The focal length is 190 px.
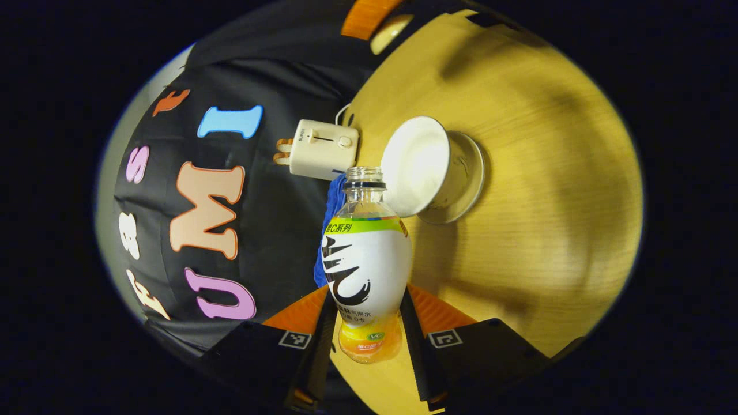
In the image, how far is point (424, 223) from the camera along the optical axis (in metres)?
0.181

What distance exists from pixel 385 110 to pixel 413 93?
3.84 inches

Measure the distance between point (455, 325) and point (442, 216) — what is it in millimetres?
100

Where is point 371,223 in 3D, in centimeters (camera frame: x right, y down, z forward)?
(0.2, 0.8, 10.5)

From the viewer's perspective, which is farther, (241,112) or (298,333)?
(241,112)

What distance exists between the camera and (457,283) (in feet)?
0.421

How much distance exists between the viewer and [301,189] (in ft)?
1.961

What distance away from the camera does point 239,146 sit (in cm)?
51.9

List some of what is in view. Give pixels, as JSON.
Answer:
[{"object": "water bottle", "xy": [365, 265]}, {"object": "teacup", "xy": [418, 168]}]

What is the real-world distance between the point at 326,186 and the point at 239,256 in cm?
41.1

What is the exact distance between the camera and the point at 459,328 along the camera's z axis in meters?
0.064

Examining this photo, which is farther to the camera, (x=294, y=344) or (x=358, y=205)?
(x=358, y=205)

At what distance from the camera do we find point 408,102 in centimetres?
23.6

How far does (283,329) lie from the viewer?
6.6 centimetres

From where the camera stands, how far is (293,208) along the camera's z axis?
0.583 m

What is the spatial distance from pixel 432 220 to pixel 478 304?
0.301 ft

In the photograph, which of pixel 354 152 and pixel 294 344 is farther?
pixel 354 152

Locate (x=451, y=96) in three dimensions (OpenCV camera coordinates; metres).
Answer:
(0.094, -0.145, 0.152)
